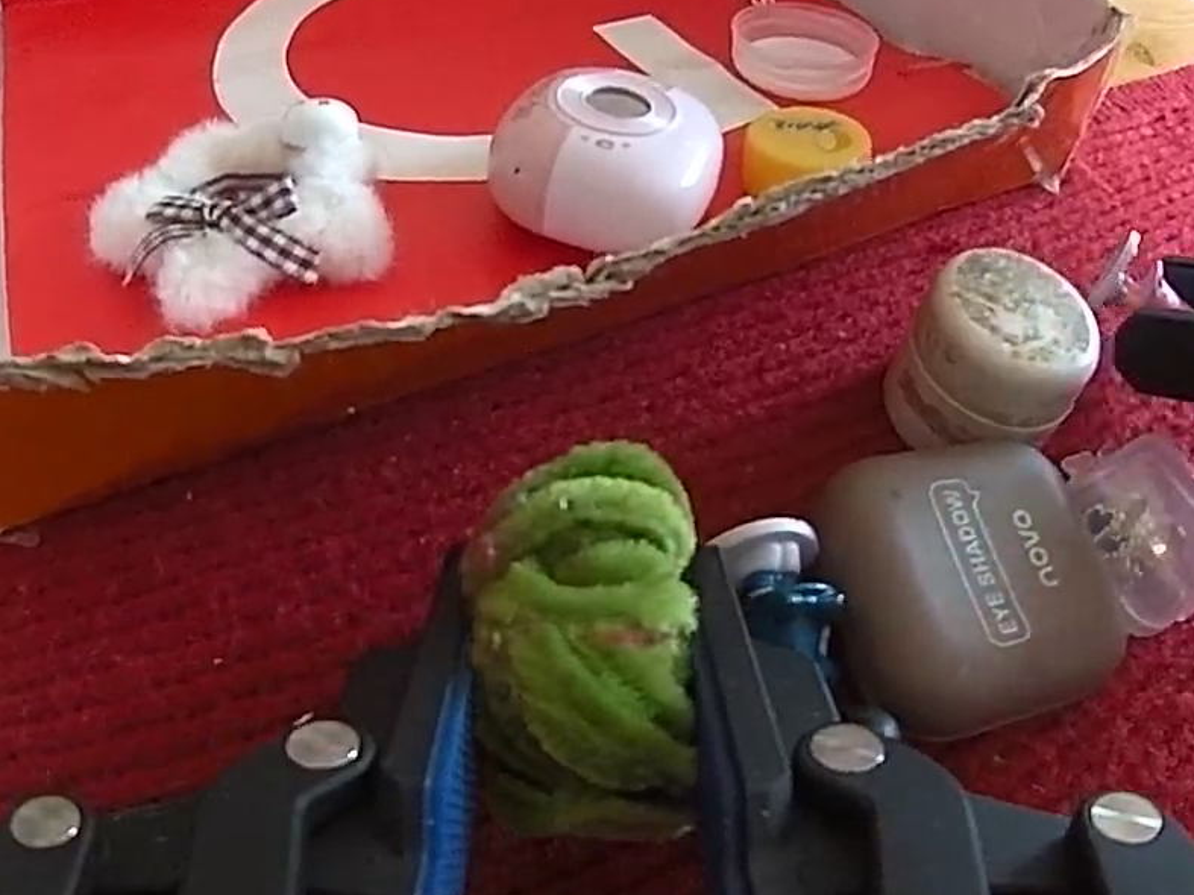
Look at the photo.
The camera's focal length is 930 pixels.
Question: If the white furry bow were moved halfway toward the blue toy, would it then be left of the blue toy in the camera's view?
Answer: Yes

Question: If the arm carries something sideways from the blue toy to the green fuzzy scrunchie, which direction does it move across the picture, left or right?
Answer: Left

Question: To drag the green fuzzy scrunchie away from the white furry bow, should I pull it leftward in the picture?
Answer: No

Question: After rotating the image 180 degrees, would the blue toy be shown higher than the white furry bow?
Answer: Yes

